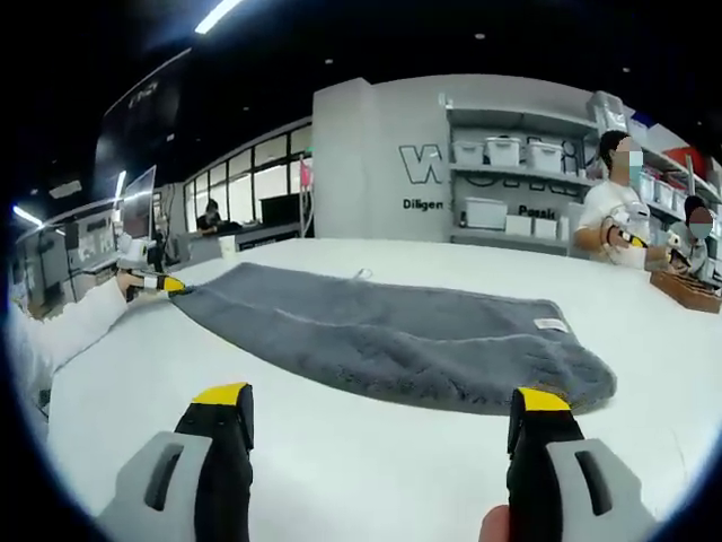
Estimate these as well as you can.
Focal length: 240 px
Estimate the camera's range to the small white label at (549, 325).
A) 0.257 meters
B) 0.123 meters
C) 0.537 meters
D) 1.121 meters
A

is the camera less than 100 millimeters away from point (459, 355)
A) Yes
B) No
B

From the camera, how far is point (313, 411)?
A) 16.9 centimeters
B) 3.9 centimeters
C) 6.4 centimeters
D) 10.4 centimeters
A

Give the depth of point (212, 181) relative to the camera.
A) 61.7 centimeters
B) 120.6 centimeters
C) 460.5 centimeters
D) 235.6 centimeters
C

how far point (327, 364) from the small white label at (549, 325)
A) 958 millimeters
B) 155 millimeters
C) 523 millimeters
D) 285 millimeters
D

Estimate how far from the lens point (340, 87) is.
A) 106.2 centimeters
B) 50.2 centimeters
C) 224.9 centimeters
C

